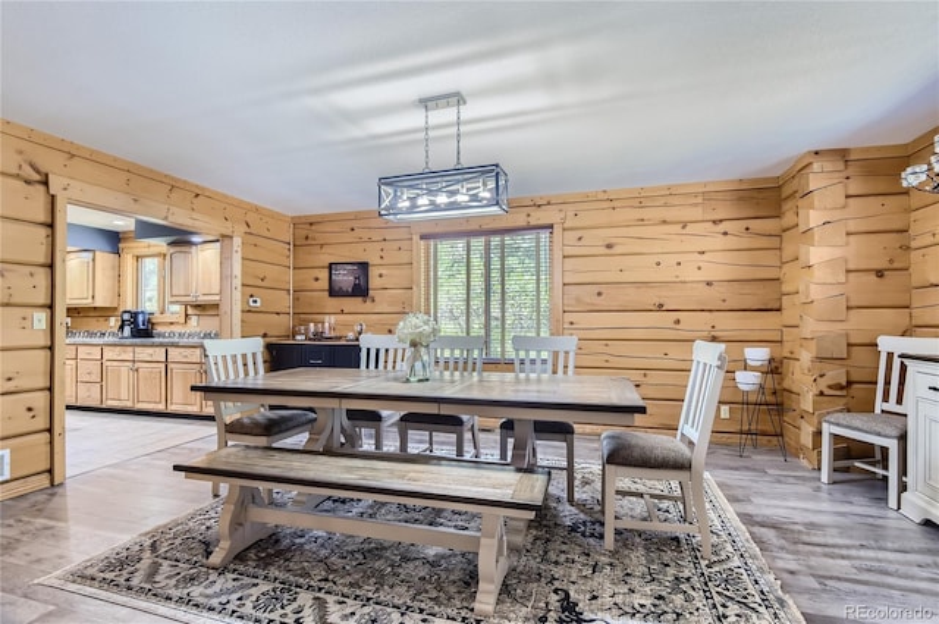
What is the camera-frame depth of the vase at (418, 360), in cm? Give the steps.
Edges: (418, 344), (418, 382)
Actual size across the line of sight ≈ 22.8 cm
Size in the image = 382 - 344 = 38 px
Focal length ≈ 460 px
Distance from the camera = focal length * actual size / size in the image = 460 * 22.8 / 38 = 276.0 cm
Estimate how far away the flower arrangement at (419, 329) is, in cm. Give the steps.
Edges: (395, 330), (438, 330)
Actual size across the line of sight ≈ 25.2 cm
Size in the image = 438 - 395 = 43 px
Distance from the camera = focal length * actual size / size in the image = 460 * 25.2 / 43 = 269.6 cm
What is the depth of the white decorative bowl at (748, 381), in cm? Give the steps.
Edges: (734, 379), (762, 379)
Actual size across the line of sight ≈ 22.3 cm
Size in the image = 762 - 734 = 28 px
Distance from the camera = focal length * actual size / size in the image = 460 * 22.3 / 28 = 366.4 cm
